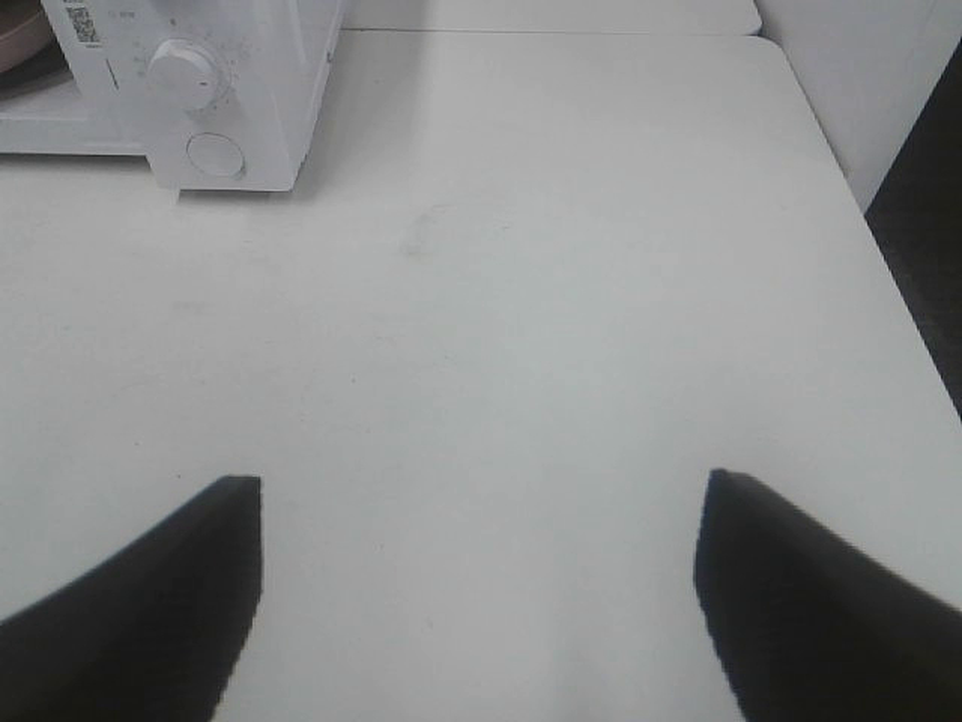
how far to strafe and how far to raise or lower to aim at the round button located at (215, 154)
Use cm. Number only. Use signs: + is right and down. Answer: (-16.3, -0.6)
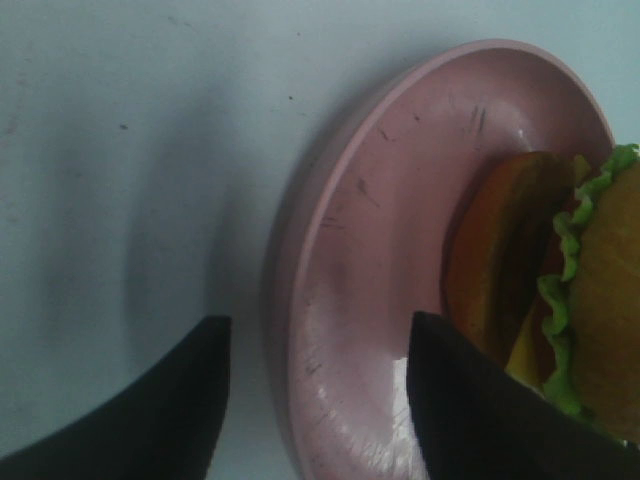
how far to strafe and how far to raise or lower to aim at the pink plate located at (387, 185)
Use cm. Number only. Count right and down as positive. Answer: (2.6, -1.9)
